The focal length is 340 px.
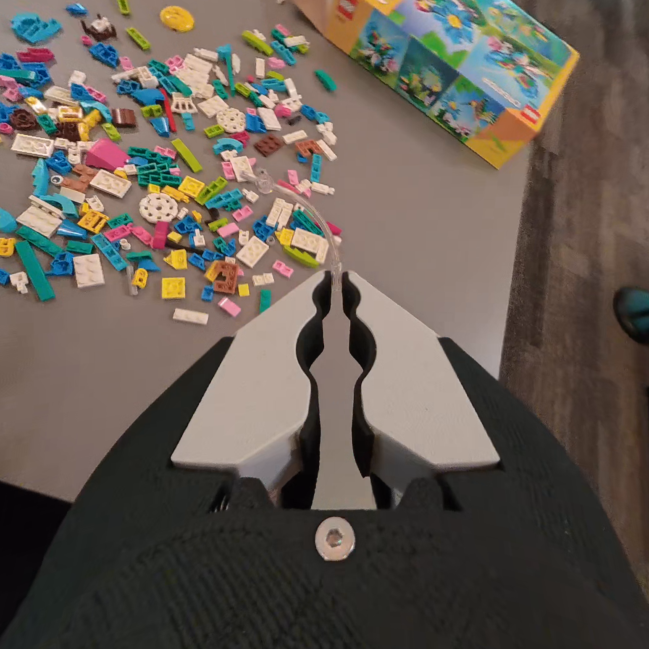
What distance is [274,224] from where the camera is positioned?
29.2cm

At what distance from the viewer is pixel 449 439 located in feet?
0.227

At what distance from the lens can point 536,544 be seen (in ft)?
0.175

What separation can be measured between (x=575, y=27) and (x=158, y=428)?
3.028 meters

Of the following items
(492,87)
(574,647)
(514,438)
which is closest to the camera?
(574,647)

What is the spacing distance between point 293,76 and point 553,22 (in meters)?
2.561

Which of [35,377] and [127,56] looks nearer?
[35,377]

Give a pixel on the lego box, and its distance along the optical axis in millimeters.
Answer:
(450, 45), 337 millimeters

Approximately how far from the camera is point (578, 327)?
1.254 metres

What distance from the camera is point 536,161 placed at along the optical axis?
57.72 inches

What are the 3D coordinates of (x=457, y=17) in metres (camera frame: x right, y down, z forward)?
(0.148, -0.344, 0.352)

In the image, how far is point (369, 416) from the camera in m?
0.074

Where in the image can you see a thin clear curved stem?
(319, 222)

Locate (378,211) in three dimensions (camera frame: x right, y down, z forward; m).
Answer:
(0.054, -0.115, 0.332)

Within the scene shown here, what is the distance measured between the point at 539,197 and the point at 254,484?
1744 millimetres

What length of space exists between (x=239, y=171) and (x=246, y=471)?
0.293 m

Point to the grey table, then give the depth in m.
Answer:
(415,250), 0.331 m

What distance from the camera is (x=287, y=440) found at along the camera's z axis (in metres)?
0.071

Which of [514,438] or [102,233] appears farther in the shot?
[102,233]

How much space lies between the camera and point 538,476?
0.062m
